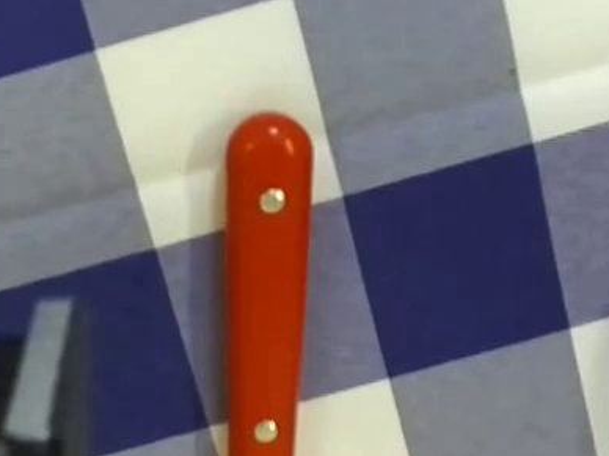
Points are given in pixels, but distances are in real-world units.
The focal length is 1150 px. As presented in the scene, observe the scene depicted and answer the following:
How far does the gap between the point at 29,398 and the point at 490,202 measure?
145 millimetres

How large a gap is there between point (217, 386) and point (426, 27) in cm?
8.9

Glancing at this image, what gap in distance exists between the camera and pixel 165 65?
233 mm

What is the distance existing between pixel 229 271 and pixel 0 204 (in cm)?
5.0

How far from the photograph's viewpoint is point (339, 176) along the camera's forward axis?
9.60 inches

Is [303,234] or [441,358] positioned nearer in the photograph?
[303,234]

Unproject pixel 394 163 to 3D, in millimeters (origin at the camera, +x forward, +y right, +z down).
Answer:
(245, 18, -14)

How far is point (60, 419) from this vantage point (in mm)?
122

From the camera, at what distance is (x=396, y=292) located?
0.25m

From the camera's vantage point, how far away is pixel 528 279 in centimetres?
25.6

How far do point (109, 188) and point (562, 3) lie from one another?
0.10m

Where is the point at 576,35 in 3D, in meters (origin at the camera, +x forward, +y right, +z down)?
(0.242, 0.055, -0.040)

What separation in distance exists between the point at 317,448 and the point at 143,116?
8.5 cm

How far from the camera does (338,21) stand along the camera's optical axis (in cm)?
23.5

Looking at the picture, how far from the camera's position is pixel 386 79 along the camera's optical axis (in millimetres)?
240

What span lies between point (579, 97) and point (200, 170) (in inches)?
3.15

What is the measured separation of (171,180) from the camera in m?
0.24

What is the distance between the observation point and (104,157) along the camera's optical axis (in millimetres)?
236

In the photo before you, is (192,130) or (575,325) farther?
(575,325)

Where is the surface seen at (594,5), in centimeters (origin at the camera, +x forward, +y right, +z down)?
(24.1, 5.8, -4.5)
